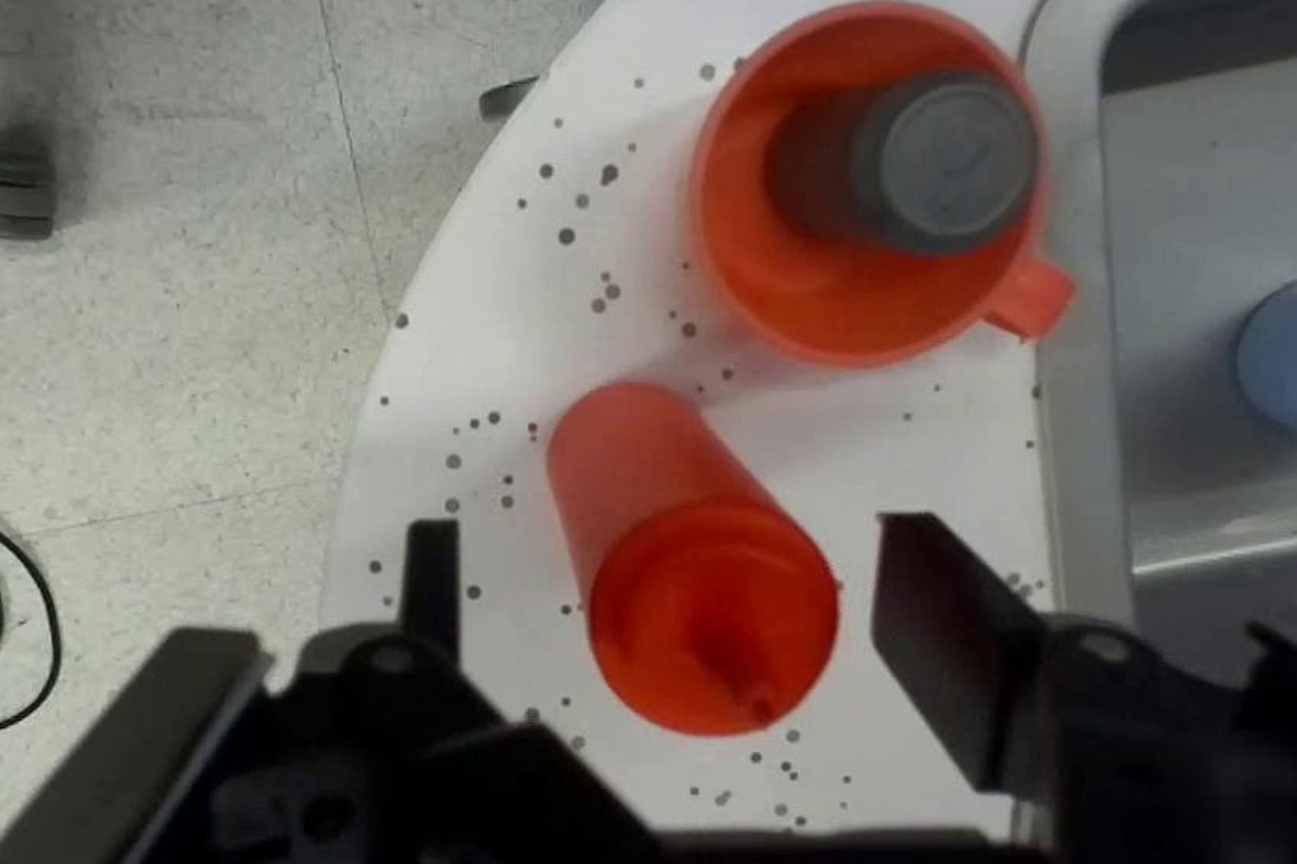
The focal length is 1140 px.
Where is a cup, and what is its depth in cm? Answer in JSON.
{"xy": [849, 310], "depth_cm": 18.9}
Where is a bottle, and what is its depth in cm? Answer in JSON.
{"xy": [625, 461], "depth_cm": 17.3}
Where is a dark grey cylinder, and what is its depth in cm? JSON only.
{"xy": [950, 159], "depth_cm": 16.6}
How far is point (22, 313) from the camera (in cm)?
78.8
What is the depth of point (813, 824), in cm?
25.5
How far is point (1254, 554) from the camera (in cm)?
30.6
